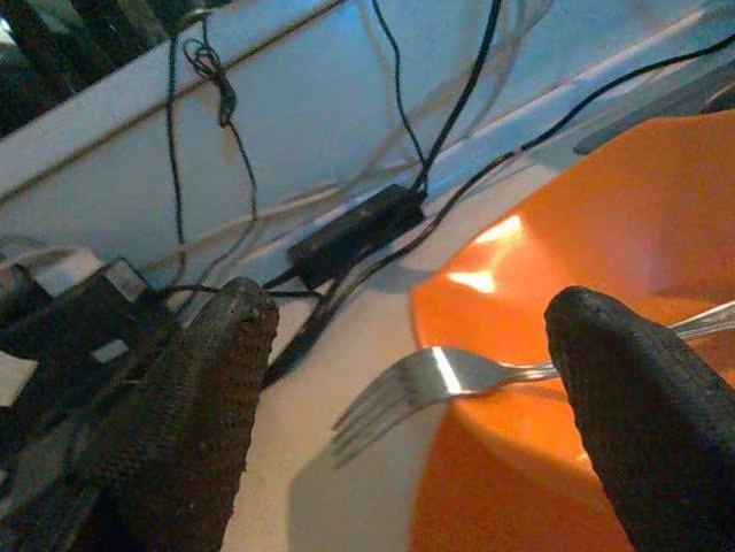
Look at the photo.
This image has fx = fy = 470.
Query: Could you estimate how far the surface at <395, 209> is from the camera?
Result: 434 millimetres
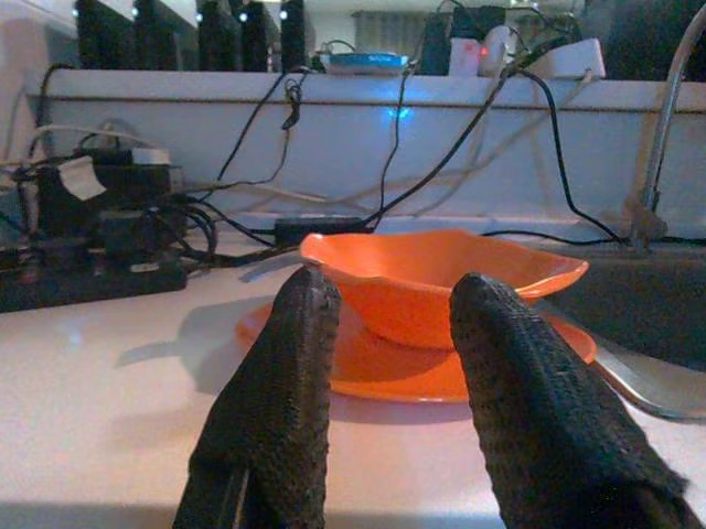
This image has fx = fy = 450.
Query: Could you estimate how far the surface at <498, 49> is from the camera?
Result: 620 millimetres
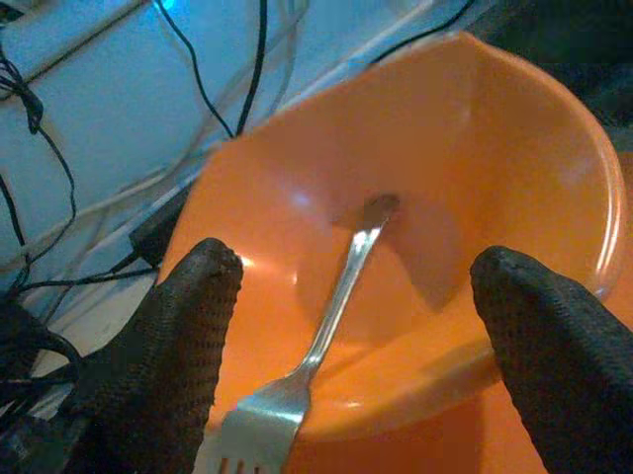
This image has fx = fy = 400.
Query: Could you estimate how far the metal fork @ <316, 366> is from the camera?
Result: 164 millimetres
